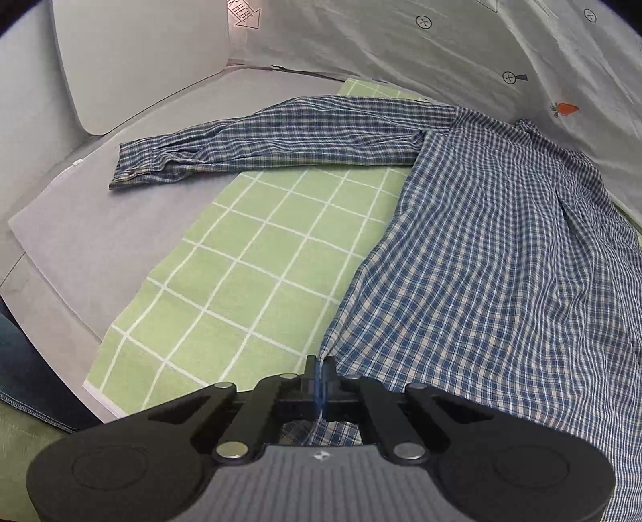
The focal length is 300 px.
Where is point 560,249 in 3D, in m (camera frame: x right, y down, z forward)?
(0.276, -0.048, 0.258)

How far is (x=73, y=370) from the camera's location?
0.525 ft

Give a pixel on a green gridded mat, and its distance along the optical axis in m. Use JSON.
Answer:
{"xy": [257, 257], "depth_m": 0.225}

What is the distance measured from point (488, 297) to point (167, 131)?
17.22 inches

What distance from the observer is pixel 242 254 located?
22.5 centimetres

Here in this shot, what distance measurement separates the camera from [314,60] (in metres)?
0.48

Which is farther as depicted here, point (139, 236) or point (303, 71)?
point (303, 71)

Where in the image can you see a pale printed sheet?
(461,48)

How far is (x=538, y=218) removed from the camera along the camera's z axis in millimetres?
271

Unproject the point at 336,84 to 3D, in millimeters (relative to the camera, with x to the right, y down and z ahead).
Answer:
(31, -389, 464)

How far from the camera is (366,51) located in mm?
433

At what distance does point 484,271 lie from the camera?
235mm

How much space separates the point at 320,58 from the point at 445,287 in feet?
1.80

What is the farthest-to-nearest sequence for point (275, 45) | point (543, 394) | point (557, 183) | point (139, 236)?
point (275, 45) → point (557, 183) → point (139, 236) → point (543, 394)

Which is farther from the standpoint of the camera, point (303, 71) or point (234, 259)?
point (303, 71)

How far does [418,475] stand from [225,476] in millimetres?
40

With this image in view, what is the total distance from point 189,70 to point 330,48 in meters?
0.29

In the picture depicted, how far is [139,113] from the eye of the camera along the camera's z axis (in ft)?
1.25

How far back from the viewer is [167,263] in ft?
0.70

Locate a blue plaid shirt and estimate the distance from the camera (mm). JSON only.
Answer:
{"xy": [501, 257], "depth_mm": 248}
